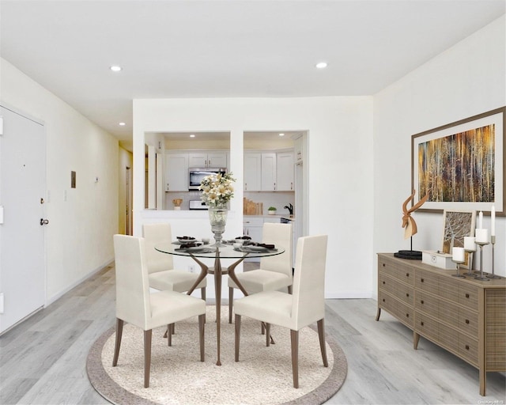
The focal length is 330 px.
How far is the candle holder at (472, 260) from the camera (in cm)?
240.2
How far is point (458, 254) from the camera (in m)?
2.318
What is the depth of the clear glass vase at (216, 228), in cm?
291.6
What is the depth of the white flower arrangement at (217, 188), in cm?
285.7
